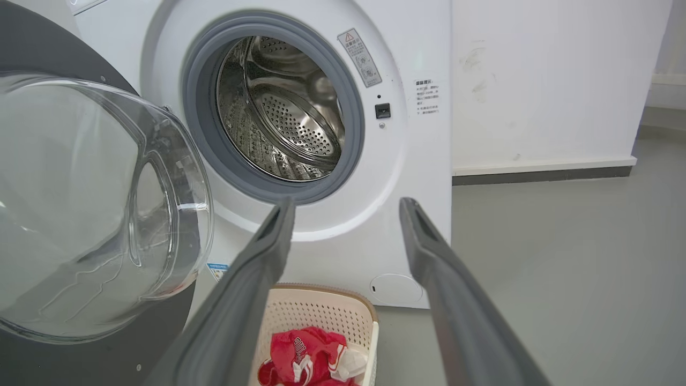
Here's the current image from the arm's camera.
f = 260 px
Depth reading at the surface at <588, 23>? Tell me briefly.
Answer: Roughly 711 millimeters.
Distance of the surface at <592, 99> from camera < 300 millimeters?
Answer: nope
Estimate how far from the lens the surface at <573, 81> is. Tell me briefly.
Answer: It's roughly 789 millimeters from the lens.
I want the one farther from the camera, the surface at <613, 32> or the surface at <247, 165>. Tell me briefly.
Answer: My answer is the surface at <613, 32>.
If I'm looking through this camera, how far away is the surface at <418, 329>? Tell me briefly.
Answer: 596 millimeters.
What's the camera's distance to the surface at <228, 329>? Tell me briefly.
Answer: Approximately 62 millimeters.
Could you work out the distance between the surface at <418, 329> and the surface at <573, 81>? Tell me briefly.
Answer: 874 millimeters
